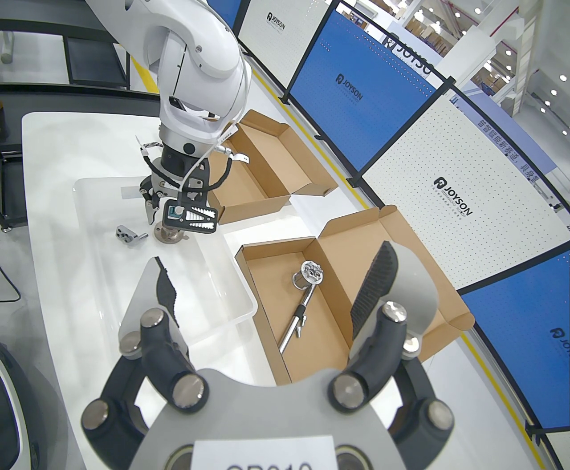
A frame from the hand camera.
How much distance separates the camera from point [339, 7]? Approx. 1.96 meters.
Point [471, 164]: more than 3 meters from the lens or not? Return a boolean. False
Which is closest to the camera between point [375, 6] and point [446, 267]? Point [446, 267].
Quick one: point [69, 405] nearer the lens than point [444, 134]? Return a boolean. True
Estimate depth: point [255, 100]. Approx. 2.20 meters.
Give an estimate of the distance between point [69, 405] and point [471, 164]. Approx. 2.34 meters.
